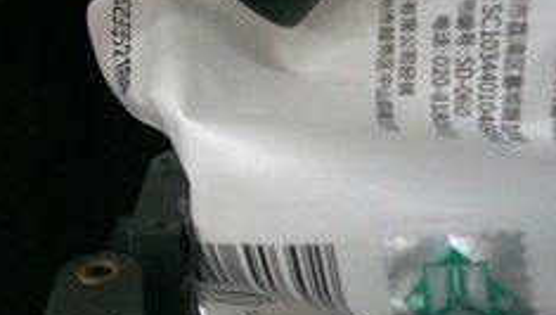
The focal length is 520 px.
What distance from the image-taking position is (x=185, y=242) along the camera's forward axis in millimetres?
79

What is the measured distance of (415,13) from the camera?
0.238ft

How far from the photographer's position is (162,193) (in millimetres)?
88

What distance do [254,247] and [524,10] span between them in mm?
47

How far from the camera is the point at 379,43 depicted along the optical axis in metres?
0.074

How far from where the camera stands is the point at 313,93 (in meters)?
0.077

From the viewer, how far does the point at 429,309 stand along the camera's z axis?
2.64 inches

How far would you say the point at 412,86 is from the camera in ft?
0.236

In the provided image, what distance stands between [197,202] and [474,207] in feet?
0.127

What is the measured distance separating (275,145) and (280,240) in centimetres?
1.3

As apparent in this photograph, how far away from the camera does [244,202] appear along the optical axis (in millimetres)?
75

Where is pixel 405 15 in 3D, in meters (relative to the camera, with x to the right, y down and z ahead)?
(0.017, -0.020, 0.073)

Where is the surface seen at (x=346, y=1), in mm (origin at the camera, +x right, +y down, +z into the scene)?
(10, -23, 77)

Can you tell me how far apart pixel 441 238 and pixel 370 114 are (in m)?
0.019

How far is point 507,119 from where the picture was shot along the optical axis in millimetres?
69

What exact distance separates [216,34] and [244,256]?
35mm

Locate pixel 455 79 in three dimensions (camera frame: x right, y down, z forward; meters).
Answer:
(0.023, -0.010, 0.070)
